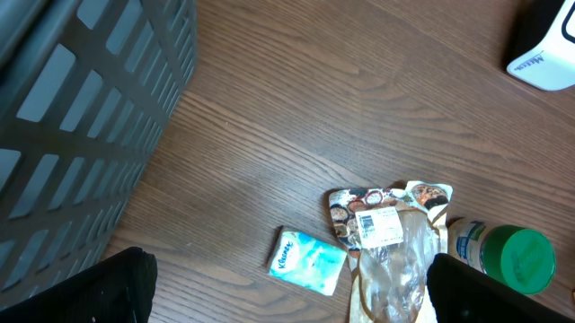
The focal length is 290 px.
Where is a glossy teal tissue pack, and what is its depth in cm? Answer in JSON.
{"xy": [306, 260], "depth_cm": 30.9}
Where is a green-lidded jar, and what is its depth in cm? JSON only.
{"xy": [508, 250], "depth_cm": 28.9}
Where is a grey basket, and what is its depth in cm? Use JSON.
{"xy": [99, 55], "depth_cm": 12.3}
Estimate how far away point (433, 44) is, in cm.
38.7
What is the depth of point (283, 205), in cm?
33.9
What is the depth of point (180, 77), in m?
0.279
